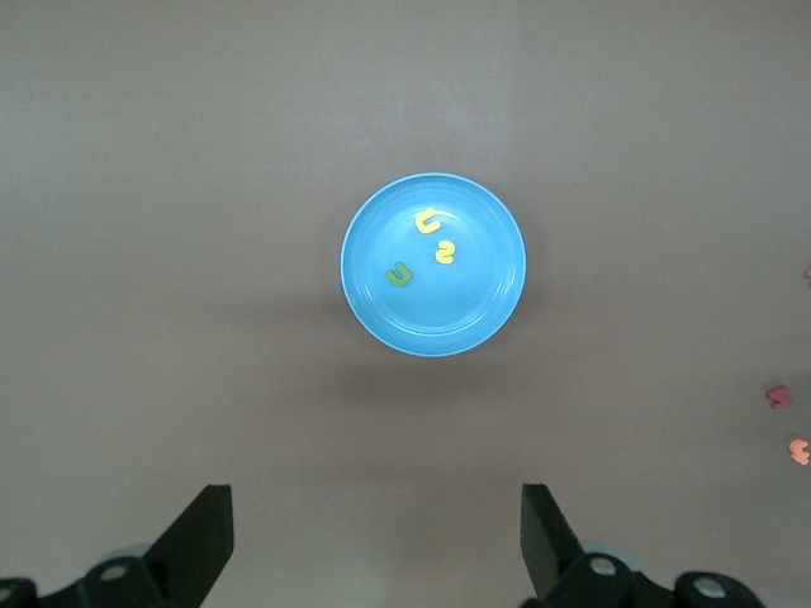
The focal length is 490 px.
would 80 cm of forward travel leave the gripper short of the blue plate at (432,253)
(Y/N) N.
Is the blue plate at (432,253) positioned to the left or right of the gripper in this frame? Right.
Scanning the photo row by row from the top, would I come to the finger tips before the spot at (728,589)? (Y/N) Y.
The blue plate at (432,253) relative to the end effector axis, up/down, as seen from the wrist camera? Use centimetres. Up: 9.0 cm.
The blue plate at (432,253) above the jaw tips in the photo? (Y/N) Y.
